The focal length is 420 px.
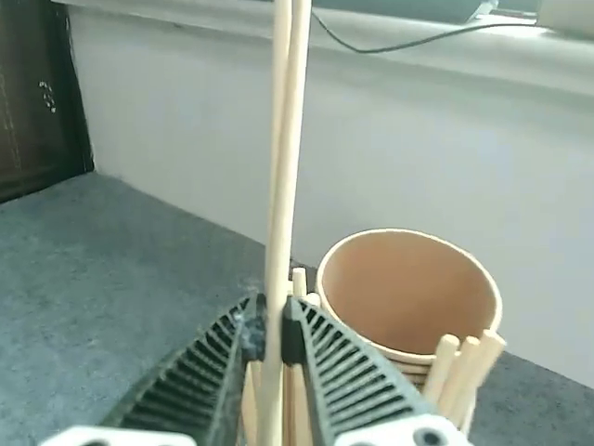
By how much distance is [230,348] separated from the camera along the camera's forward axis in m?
0.10

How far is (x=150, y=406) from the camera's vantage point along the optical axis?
8.2cm

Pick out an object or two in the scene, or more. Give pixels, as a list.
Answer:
- wooden chopstick [284,139]
- paper cup [409,289]
- white wall [186,139]
- cable [397,47]
- dark cabinet [38,112]

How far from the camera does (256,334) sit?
11.3 centimetres

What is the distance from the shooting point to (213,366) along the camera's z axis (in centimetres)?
9.3

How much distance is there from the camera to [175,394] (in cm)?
8.6
